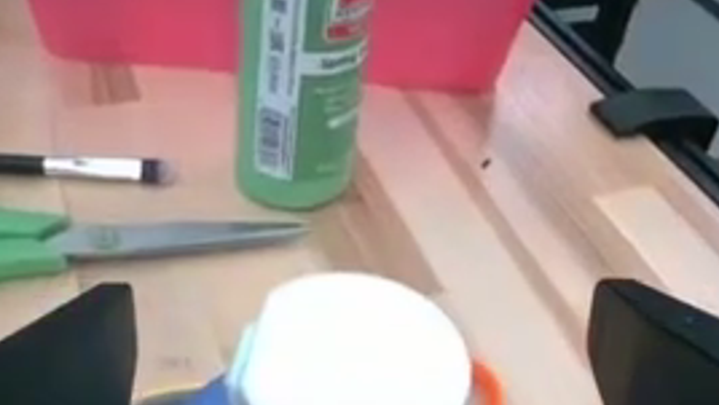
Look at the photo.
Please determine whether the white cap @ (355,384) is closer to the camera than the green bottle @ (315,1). Yes
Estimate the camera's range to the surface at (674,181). 41.3 cm
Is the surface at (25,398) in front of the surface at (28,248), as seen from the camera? Yes
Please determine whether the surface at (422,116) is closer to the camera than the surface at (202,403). No
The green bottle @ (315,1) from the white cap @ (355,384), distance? 22.6 cm
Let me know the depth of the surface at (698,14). 248.1 cm
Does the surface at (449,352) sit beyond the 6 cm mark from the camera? Yes
